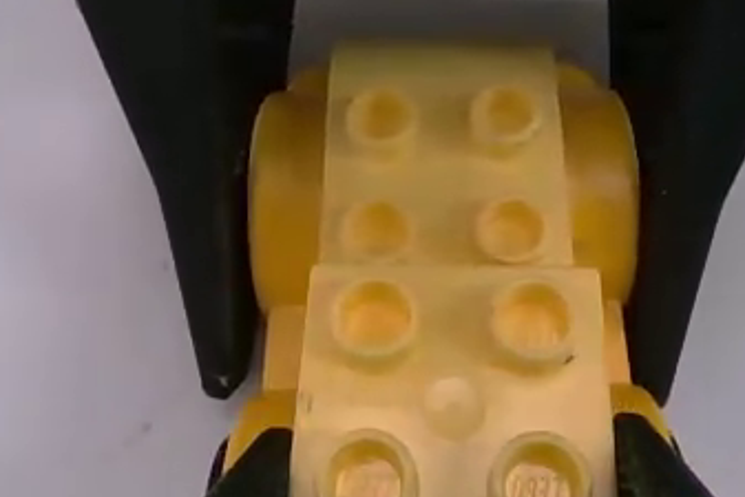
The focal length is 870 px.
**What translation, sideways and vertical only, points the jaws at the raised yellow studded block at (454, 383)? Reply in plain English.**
The in-plane displacement between the gripper axis and the raised yellow studded block at (454, 383) amounts to 0 millimetres to the right and 14 millimetres up.

